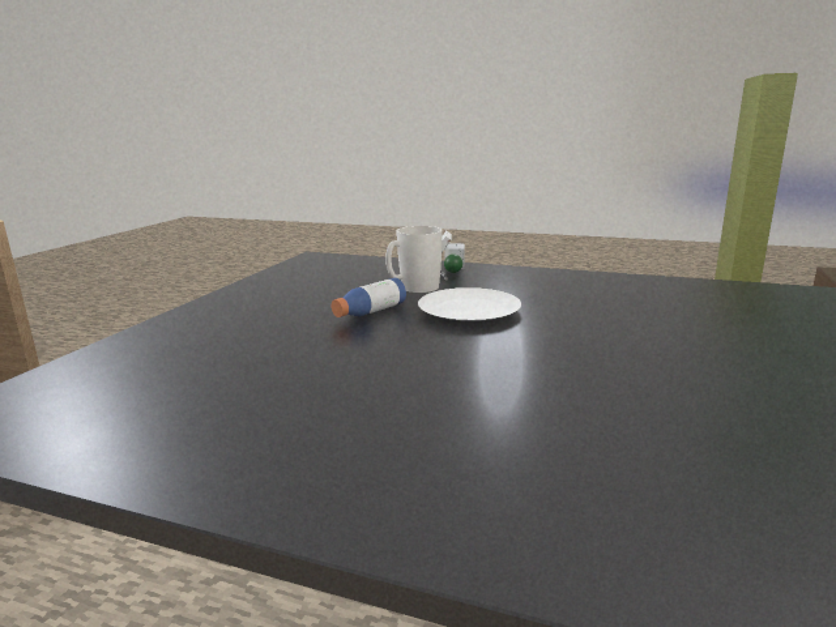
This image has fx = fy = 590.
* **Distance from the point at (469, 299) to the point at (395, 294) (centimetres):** 13.8
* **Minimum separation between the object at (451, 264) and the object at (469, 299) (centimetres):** 14.2
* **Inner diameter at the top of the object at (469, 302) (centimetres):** 16.9
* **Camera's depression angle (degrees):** 19
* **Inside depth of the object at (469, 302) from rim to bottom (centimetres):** 1.1
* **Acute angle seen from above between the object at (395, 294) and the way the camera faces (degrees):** 46
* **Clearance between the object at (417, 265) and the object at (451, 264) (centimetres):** 6.6
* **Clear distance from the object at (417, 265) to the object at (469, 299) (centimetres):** 4.3
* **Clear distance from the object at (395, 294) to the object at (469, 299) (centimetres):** 2.5
